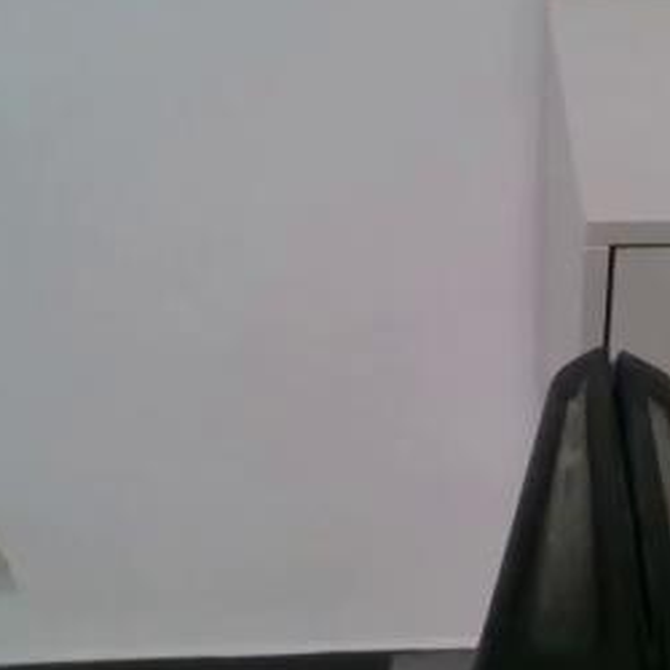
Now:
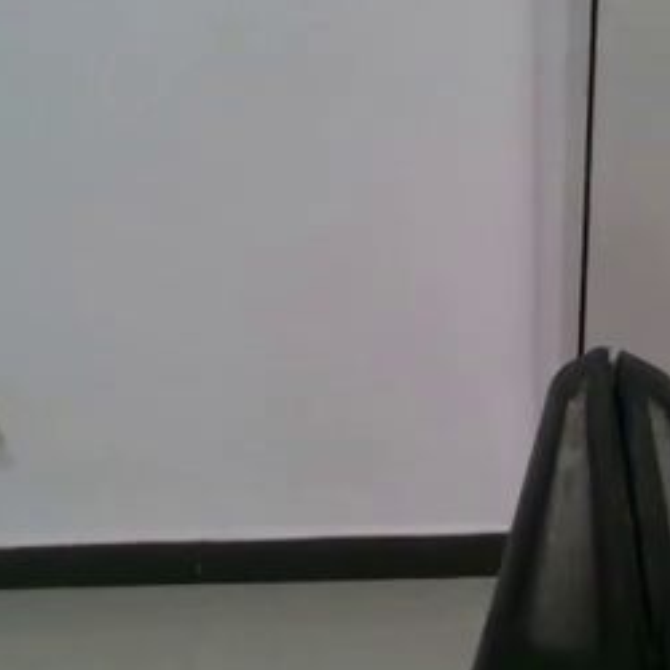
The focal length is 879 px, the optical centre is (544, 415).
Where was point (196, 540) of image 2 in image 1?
[200, 655]
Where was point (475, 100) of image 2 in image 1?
[481, 275]
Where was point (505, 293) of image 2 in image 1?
[508, 442]
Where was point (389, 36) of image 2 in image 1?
[395, 218]
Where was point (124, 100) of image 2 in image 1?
[129, 276]
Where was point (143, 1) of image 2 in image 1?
[148, 188]
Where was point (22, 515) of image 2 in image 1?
[27, 636]
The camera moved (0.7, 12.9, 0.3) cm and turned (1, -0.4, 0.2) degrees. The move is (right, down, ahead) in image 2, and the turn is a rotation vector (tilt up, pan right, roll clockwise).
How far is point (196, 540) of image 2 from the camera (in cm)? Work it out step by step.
Same point in image 1: (200, 655)
Lens distortion: small
With the camera's turn undone = (200, 655) rotated by (-1, 0.4, -0.2) degrees = (206, 672)
Parallax in y = 672 - 540 = 132 px
Pixels from centre = 672 - 415 = 257 px
Depth = (focal length * move down - pixels from centre * move ahead) / parallax = (879 * 12.9 - 257 * 0.3) / 132 = (11339.1 - 77.1) / 132 = 11262 / 132 = 85.3 cm
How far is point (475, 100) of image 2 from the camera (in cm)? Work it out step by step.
Same point in image 1: (481, 275)
Lens distortion: small
With the camera's turn undone = (481, 275) rotated by (-1, 0.4, -0.2) degrees = (487, 291)
Parallax in y = 291 - 100 = 191 px
Pixels from centre = 291 - 415 = -124 px
Depth = (focal length * move down - pixels from centre * move ahead) / parallax = (879 * 12.9 - (-124) * 0.3) / 191 = (11339.1 - (-37.2)) / 191 = 11376.3 / 191 = 59.6 cm
